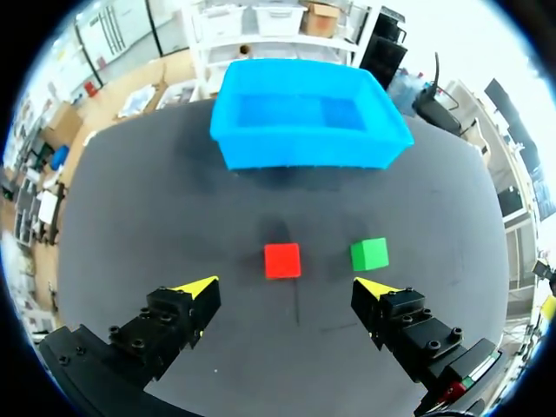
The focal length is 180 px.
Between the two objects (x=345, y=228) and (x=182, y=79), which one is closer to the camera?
(x=345, y=228)

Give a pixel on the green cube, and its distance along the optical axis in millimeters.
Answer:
(370, 254), 167 millimeters

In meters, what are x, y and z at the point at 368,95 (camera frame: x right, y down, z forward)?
(0.136, -0.193, 0.234)

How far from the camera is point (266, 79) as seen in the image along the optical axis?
0.233m

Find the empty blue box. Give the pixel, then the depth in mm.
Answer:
(308,122), 250 mm

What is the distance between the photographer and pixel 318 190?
0.215m

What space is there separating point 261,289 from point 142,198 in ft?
0.640

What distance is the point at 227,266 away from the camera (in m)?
0.178

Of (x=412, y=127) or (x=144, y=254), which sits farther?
(x=412, y=127)

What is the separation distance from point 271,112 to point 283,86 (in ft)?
0.189

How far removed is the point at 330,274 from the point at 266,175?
0.135m

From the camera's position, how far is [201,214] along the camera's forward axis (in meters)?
0.193

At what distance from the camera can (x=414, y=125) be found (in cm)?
29.2

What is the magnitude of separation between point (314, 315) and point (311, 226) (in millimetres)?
98

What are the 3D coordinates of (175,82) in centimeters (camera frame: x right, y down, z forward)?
(-106.3, -125.2, 117.9)

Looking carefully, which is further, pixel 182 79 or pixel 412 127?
pixel 182 79

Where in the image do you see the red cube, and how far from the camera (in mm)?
(282, 259), 159 mm

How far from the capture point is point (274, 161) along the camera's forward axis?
0.208 metres

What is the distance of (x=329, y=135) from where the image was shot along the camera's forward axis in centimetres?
16.2

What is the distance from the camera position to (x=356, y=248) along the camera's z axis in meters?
0.183
